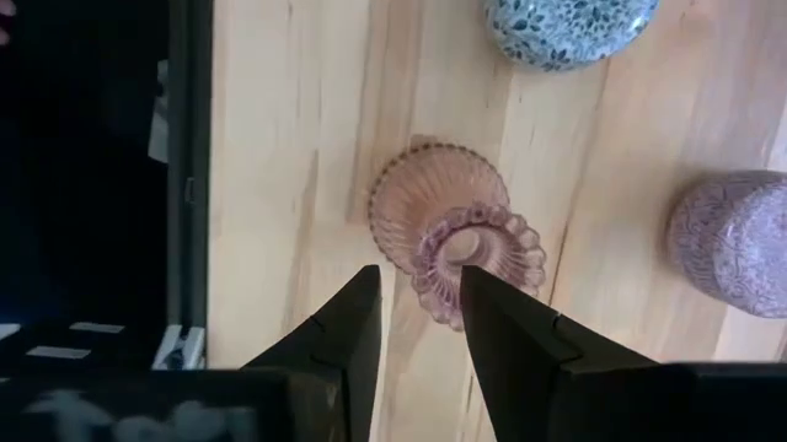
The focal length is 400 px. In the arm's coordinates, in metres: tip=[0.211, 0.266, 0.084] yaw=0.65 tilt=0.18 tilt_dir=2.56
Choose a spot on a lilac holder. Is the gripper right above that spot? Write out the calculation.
Lilac holder: pixel (738, 241)
Going straight down, the gripper lands at: (428, 259)
Offset right in the picture ≈ 0.129 m
Offset up in the picture ≈ 0.000 m
Picture right, in the arm's axes = (cos(yaw), sin(yaw)) = (cos(0.65), sin(0.65)) = (0.796, 0.605)
Picture up, in the arm's axes = (-sin(yaw), cos(yaw)) = (-0.605, 0.796)
Move = offset right × picture right + offset up × picture up = 0.129 × (0.796, 0.605) + 0.000 × (-0.605, 0.796) = (0.103, 0.078) m
Goal = tip + move = (0.211, 0.266) + (0.103, 0.078) = (0.314, 0.344) m
Distance to move = √(0.103² + 0.078²) = 0.129 m
Lined up (within 0.02 m)? 0.129 ≥ 0.02, so no
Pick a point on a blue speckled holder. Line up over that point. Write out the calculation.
Blue speckled holder: pixel (568, 28)
Going straight down, the gripper lands at: (428, 259)
Offset right in the picture ≈ 0.054 m
Offset up in the picture ≈ 0.083 m
Picture right, in the arm's axes = (cos(yaw), sin(yaw)) = (cos(0.65), sin(0.65)) = (0.796, 0.605)
Picture up, in the arm's axes = (-sin(yaw), cos(yaw)) = (-0.605, 0.796)
Move = offset right × picture right + offset up × picture up = 0.054 × (0.796, 0.605) + 0.083 × (-0.605, 0.796) = (-0.007, 0.099) m
Goal = tip + move = (0.211, 0.266) + (-0.007, 0.099) = (0.204, 0.365) m
Distance to move = √((-0.007)² + 0.099²) = 0.099 m
Lined up before moving (within 0.02 m)? 0.099 ≥ 0.02, so no
